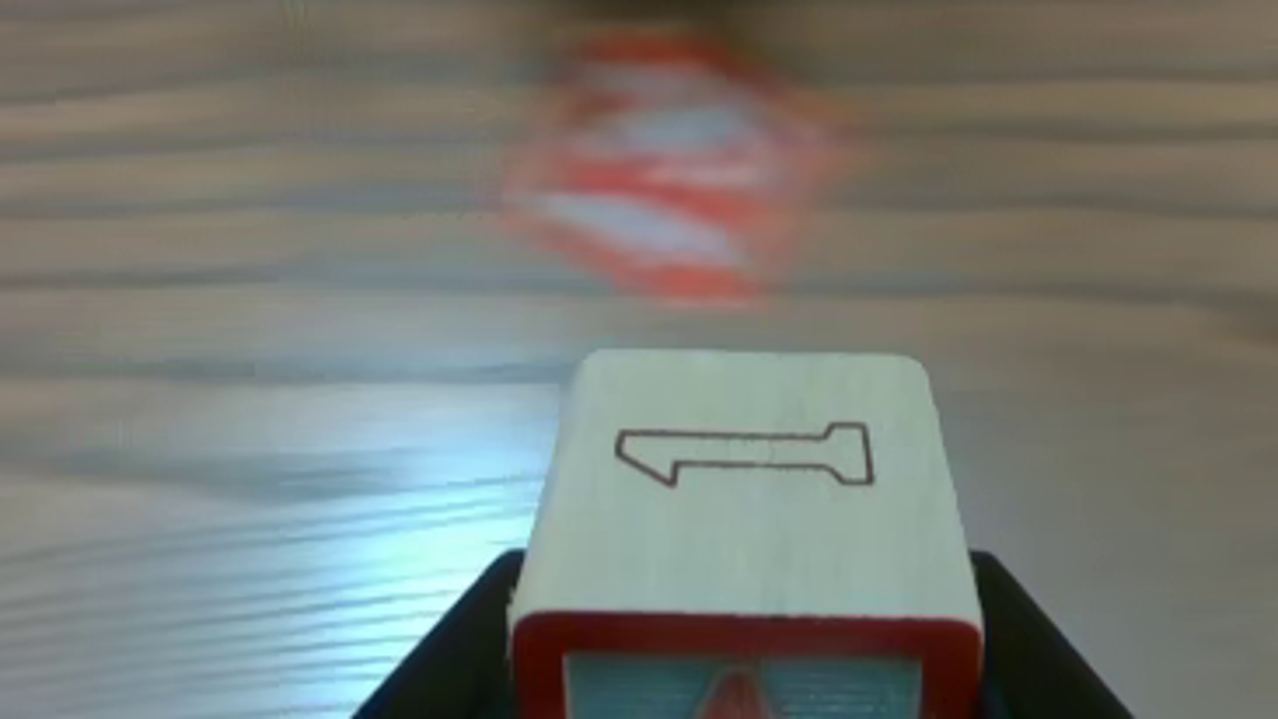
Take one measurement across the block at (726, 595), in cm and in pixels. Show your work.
Actual size: about 2.8 cm
Opposite edges: (515, 595), (975, 595)
Size in pixels = 975 - 515 = 460 px
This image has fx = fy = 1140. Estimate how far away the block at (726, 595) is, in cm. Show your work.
Depth = focal length * actual size / size in pixels = 1140 * 2.8 / 460 = 6.9 cm
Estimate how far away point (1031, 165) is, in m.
0.187
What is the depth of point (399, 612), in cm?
18.9
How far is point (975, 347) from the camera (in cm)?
19.0
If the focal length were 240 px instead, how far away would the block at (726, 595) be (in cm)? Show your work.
Depth = focal length * actual size / size in pixels = 240 * 2.8 / 460 = 1.5 cm
